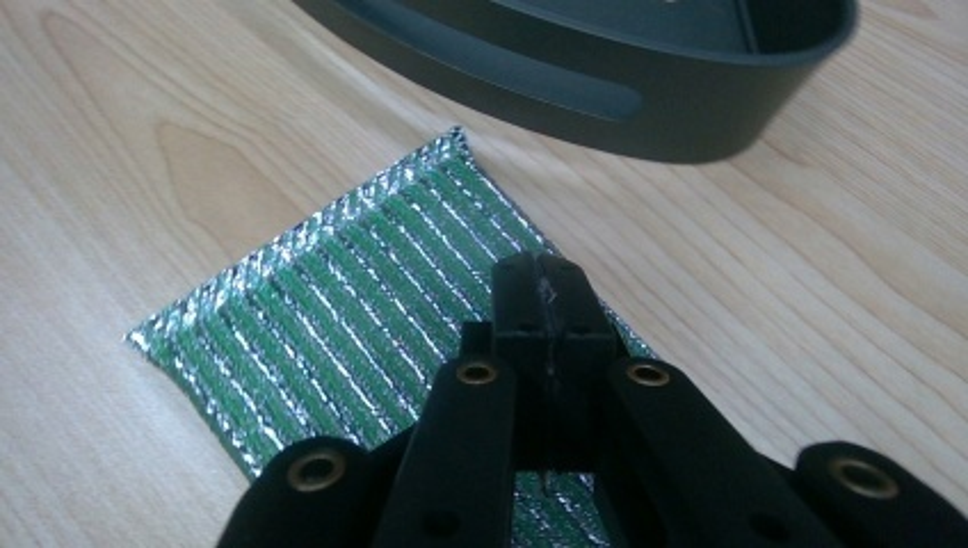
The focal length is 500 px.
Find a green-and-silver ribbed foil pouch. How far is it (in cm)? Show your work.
Location: (304, 345)
Endpoints: (206, 418), (524, 216)
Span in the image = sqrt((524 - 206)^2 + (418 - 216)^2) = 377 px
True span: about 9.4 cm
Depth = focal length * true span / span in the image = 500 * 9.4 / 377 = 12.5 cm
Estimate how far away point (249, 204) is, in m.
0.137
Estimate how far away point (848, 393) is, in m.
0.129
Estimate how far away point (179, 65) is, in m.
0.153
